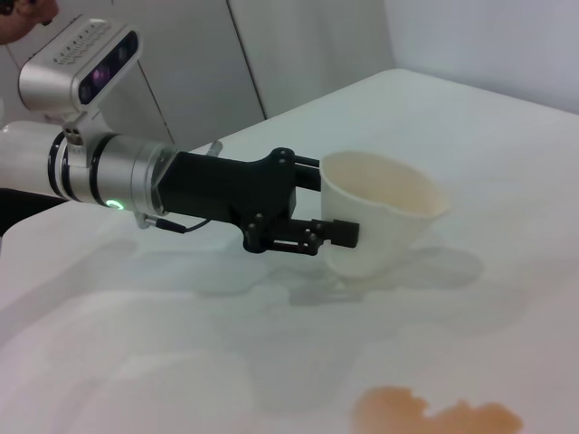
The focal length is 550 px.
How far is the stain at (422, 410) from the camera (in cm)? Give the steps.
Real span ≈ 8.8 cm
Endpoints: (354, 410), (511, 410)
Span in the image = 511 − 354 = 157 px
Distance = focal length × real span / span in the image = 550 × 8.8 / 157 = 30.8 cm
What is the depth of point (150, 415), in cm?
36.8
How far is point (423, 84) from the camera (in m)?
0.754
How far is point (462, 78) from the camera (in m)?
0.714
